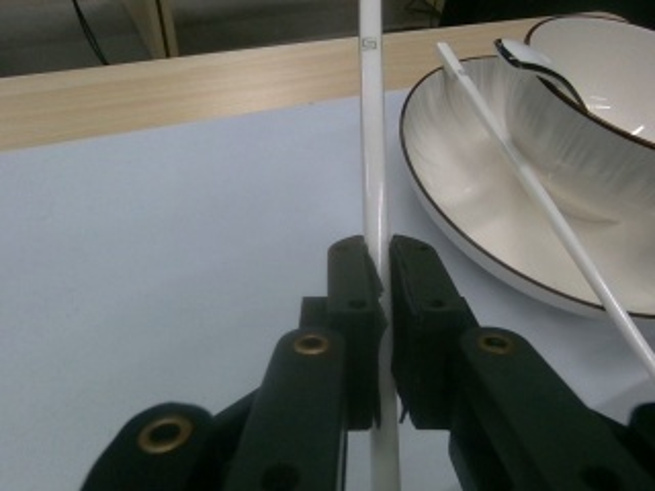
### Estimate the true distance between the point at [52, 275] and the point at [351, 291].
15.1 cm

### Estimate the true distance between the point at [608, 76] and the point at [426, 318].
22.9 cm

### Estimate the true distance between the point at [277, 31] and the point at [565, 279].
166.1 cm

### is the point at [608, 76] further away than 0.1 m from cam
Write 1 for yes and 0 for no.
1

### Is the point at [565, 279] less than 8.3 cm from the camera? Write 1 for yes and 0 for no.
0

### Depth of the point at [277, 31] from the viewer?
162.9 cm

